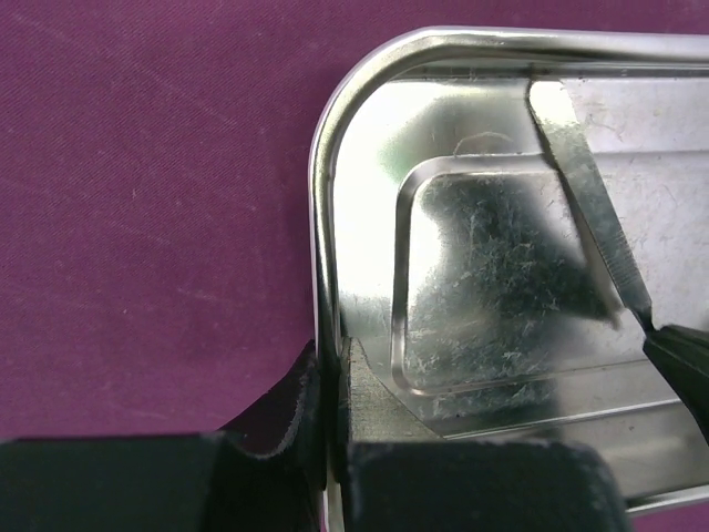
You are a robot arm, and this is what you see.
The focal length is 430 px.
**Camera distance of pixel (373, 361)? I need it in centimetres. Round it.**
about 16 centimetres

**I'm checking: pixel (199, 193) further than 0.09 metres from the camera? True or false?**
true

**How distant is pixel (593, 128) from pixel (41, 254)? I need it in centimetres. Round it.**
about 19 centimetres

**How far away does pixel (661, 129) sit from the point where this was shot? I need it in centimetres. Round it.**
about 15 centimetres

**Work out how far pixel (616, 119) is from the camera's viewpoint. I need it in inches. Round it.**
about 6 inches

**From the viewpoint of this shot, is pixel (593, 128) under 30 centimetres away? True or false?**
true

